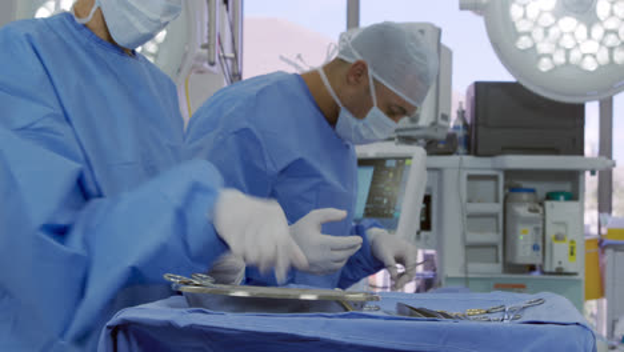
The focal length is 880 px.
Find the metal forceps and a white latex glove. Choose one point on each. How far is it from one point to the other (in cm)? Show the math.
Metal forceps: at (506, 311), depth ≈ 167.5 cm
White latex glove: at (258, 232), depth ≈ 165.4 cm
Difference across the image ≈ 49.4 cm
Depth difference = 167.5 - 165.4 = 2.1 cm
Total distance = sqrt(difference across the image^2 + depth difference^2) = sqrt(49.4^2 + 2.1^2) = 49.4 cm
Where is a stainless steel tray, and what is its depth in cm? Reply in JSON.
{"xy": [267, 298], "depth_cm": 151.2}
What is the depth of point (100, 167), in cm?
195.7
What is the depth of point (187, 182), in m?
1.666
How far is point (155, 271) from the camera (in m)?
1.633
